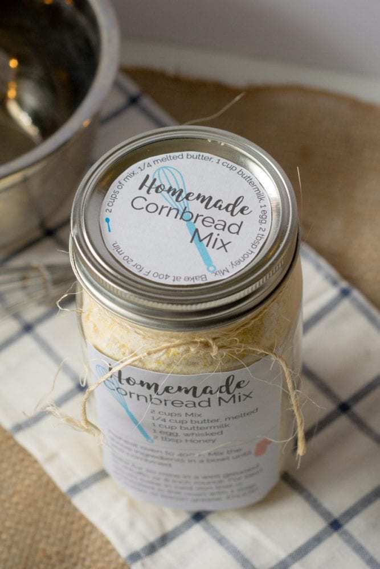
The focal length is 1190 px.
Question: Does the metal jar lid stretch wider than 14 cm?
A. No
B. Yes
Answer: A.

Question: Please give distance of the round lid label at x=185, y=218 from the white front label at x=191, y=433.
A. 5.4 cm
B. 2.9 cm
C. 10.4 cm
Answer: C.

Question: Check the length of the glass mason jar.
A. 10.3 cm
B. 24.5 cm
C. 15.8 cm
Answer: C.

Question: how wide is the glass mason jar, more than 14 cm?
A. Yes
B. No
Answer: B.

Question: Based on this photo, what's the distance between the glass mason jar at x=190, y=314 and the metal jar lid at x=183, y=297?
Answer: 0.7 cm

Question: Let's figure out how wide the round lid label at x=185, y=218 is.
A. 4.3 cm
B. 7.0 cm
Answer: B.

